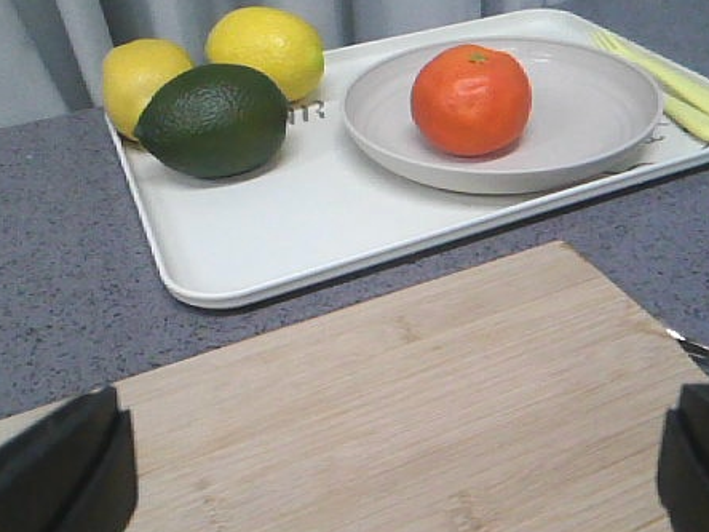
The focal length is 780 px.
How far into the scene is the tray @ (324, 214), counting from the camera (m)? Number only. 0.438
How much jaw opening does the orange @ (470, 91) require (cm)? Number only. 7.0
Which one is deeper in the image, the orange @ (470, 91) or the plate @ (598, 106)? plate
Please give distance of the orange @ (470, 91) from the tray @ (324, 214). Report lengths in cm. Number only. 10.8
